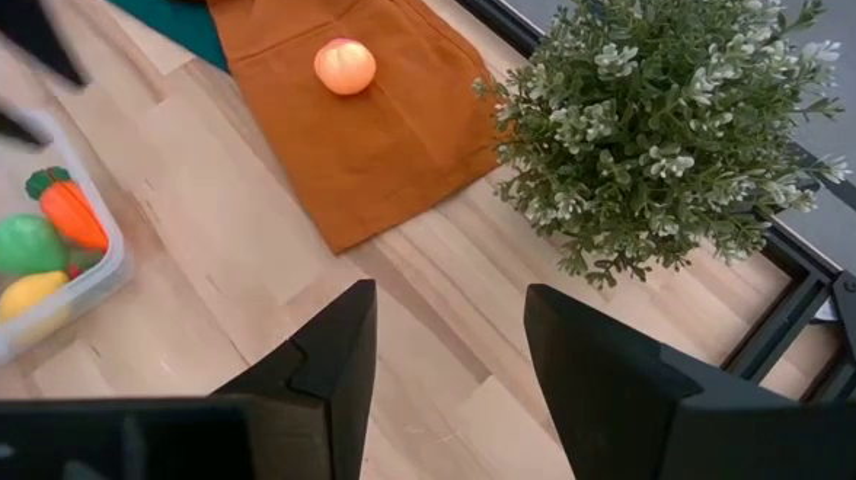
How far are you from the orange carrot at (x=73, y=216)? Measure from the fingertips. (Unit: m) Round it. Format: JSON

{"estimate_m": 0.38}

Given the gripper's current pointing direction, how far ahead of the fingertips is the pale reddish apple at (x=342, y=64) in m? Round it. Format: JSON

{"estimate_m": 0.36}

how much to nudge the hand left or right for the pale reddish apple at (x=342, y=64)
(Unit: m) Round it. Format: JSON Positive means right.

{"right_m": -0.06}

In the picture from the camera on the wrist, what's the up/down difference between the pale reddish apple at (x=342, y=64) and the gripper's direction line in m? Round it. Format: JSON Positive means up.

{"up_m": 0.04}

